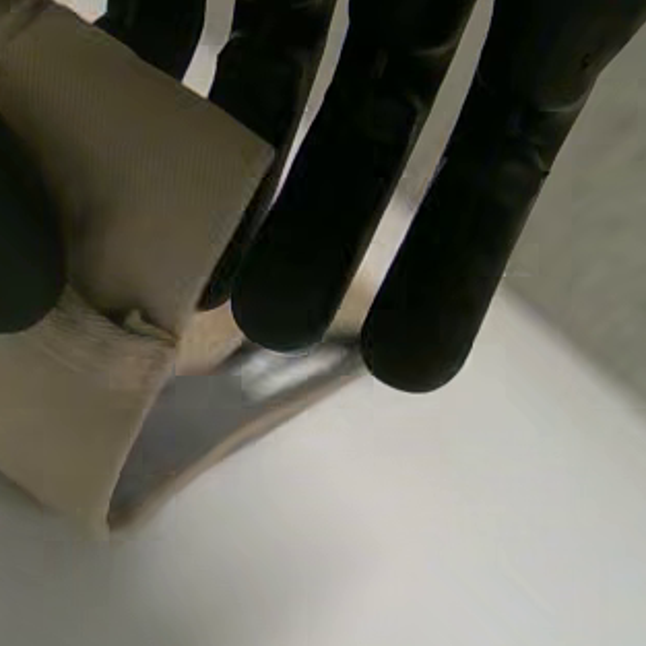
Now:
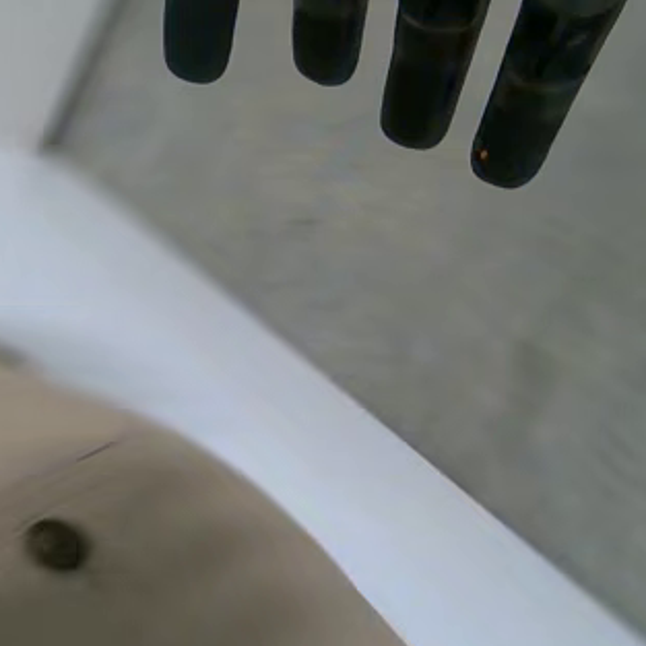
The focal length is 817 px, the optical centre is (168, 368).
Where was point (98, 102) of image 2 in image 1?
out of view
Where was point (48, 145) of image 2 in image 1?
out of view
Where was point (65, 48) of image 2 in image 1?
out of view
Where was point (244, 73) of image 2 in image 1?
out of view
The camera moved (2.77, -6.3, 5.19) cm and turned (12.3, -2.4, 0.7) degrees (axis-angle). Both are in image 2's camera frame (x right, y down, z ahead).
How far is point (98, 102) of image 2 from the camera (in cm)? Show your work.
Same point in image 1: out of view, so can't triangulate
Depth ≈ 91.8 cm
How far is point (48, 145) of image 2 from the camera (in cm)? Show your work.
Same point in image 1: out of view, so can't triangulate
Depth ≈ 95.0 cm
